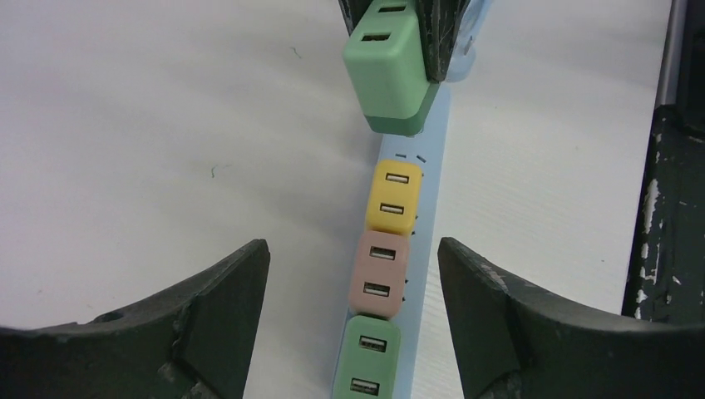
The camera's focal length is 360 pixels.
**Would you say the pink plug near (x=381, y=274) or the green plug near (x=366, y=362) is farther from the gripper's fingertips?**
green plug

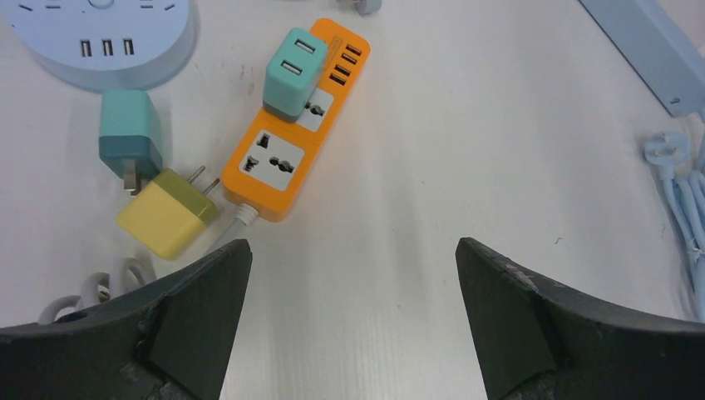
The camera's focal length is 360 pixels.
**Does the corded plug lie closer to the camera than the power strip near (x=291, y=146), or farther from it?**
farther

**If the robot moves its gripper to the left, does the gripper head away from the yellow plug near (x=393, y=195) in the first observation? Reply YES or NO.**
YES.

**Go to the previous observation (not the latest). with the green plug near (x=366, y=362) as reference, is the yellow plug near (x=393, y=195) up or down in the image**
up

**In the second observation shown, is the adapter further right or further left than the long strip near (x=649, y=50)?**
left

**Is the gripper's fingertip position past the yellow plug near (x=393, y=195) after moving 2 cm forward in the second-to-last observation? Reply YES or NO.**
NO.

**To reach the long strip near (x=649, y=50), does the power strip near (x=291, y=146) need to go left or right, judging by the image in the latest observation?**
right

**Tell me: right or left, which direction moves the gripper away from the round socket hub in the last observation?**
right

